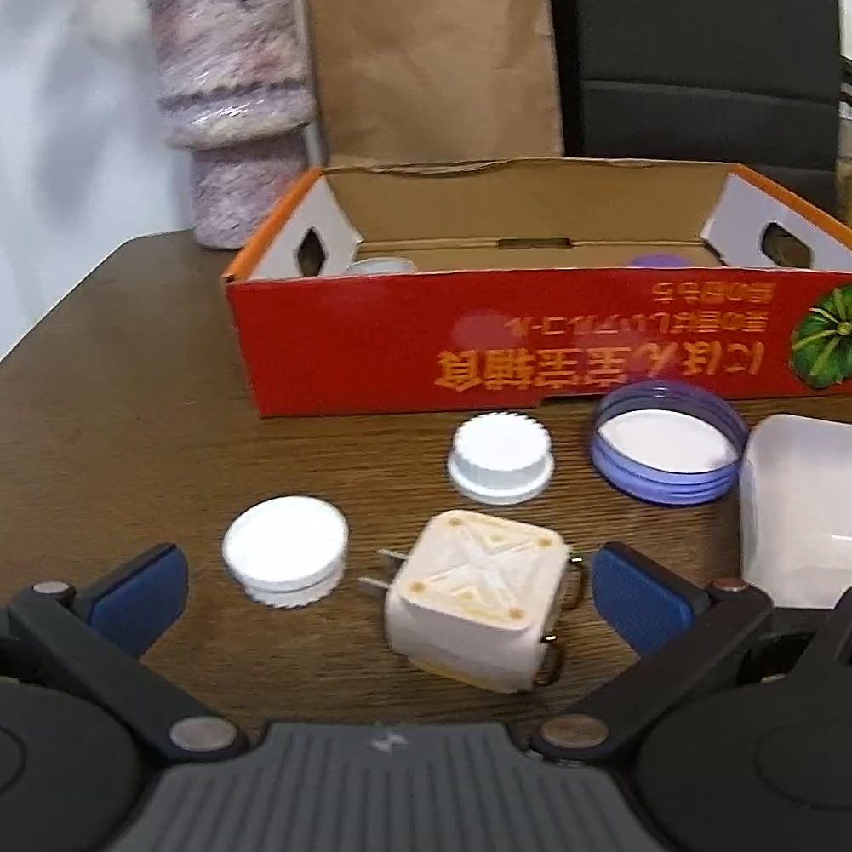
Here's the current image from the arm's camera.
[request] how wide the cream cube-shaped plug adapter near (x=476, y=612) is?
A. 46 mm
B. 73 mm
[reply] A
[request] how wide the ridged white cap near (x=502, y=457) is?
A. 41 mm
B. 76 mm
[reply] A
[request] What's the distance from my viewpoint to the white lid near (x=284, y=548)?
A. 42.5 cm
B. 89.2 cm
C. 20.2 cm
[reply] C
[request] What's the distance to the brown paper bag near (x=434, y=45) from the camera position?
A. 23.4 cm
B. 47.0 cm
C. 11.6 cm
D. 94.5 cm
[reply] B
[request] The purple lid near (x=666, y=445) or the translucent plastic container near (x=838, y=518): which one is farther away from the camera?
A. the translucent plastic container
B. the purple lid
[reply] B
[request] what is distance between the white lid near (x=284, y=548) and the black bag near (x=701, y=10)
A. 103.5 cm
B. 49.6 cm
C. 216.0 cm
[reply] B
